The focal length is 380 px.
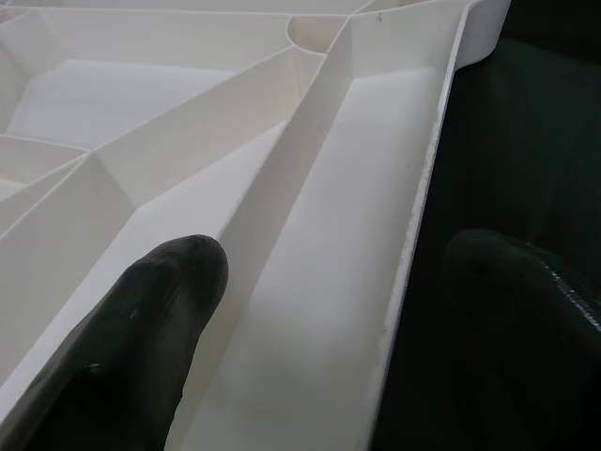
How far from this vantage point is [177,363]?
0.227 ft

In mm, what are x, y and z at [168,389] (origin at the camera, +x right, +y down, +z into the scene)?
(-23, 28, 66)

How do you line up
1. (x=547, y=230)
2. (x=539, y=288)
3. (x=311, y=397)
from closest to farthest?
(x=539, y=288) → (x=311, y=397) → (x=547, y=230)

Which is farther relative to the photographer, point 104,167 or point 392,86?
point 392,86

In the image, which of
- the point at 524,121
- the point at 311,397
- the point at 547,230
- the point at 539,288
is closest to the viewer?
the point at 539,288

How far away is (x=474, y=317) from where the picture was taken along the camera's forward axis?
84 mm

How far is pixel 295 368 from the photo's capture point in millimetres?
122

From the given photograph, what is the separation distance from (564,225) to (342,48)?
0.134 m

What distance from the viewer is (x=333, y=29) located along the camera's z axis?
21.5 cm

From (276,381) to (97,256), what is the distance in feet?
0.328

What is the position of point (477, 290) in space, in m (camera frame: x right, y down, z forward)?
(0.036, 0.014, 0.080)

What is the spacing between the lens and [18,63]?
27.7cm

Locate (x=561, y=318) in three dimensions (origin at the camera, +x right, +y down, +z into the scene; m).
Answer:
(0.042, 0.015, 0.062)

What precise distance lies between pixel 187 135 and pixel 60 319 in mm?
94

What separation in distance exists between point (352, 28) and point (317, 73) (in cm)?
5.5

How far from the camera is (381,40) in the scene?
0.212 metres

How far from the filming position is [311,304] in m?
0.138

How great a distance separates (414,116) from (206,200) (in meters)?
0.112

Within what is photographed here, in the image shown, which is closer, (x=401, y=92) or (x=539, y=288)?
(x=539, y=288)

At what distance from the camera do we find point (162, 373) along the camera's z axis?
0.210 ft

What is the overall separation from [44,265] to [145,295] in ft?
0.349

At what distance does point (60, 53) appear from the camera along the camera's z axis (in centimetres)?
28.9

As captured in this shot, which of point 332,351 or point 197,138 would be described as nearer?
point 332,351
